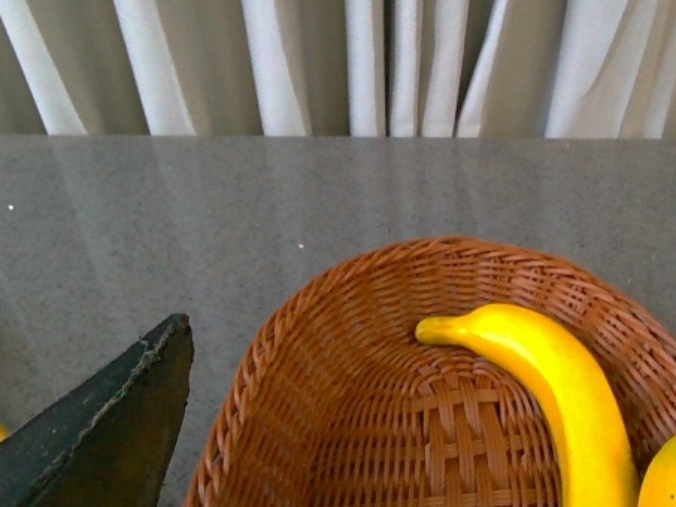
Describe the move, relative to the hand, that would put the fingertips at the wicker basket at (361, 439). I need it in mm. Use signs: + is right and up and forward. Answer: (-24, -217, +148)
